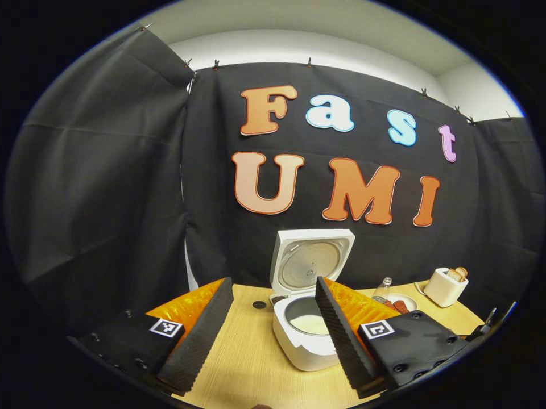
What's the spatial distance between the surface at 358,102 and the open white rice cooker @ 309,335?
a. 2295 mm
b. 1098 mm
b
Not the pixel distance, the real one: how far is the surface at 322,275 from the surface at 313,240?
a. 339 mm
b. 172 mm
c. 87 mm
b
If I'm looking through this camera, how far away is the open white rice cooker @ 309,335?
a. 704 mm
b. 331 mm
b
